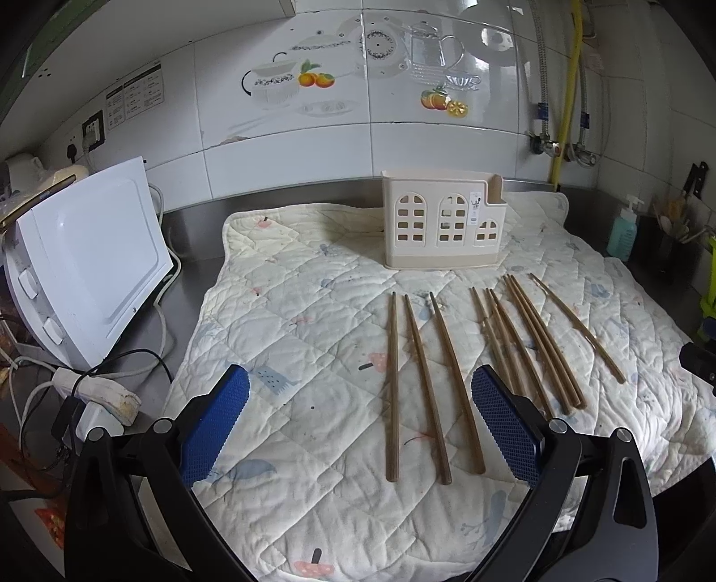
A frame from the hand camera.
Query: how far away is pixel column 364, row 55 from the camera in this shot
[mm] A rough figure will do. Tell me briefly.
Result: 368 millimetres, roughly.
Query: how far between pixel column 364, row 55 and pixel column 529, row 463
[mm] A rough figure will do. Tell me briefly.
Result: My estimate is 571 millimetres.
Query: Pixel column 355, row 395 and pixel column 296, row 139: which is further from the camera? Tell me briefly.
Result: I'd go with pixel column 296, row 139.
Query: Say how much deeper pixel column 438, row 345 sits than pixel column 529, row 463. [mm] A rough figure will do. Tell me briefly.
Result: 229 millimetres, approximately.
